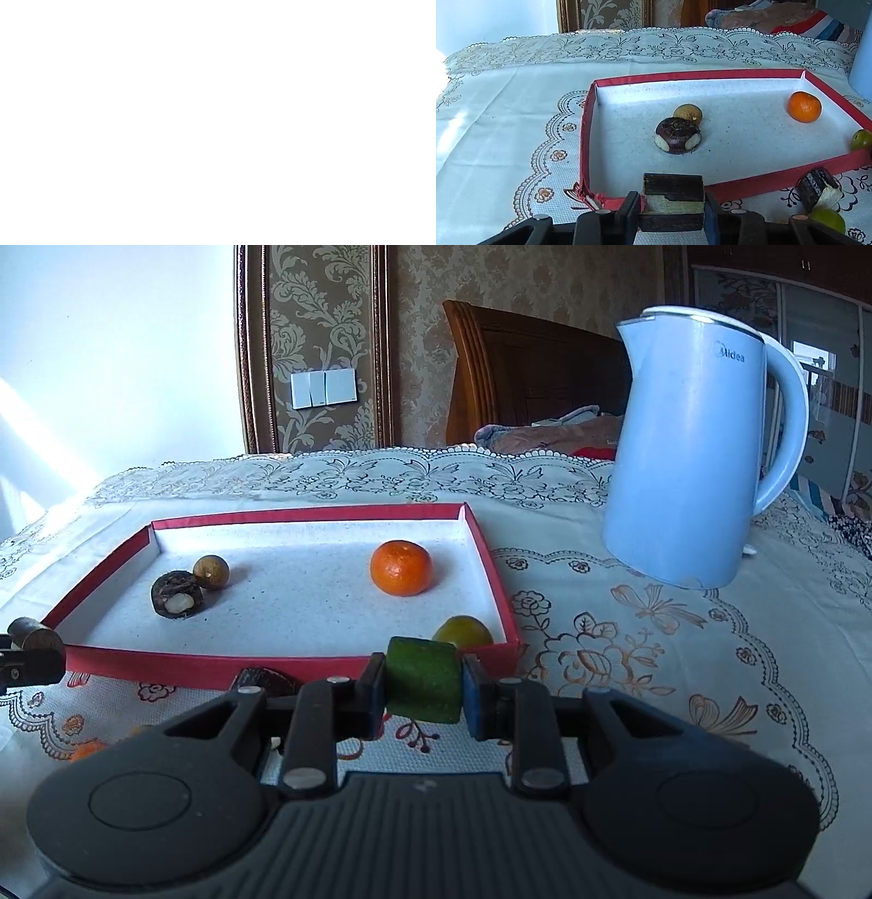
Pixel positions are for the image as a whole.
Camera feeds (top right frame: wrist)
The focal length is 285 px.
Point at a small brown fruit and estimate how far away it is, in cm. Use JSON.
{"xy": [689, 114], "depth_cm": 29.9}
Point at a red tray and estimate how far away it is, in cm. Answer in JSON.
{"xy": [768, 183], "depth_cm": 22.1}
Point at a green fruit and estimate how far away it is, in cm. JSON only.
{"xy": [862, 140], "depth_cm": 26.6}
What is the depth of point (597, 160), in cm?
26.0
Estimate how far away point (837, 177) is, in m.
0.26
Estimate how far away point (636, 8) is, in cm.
101.4
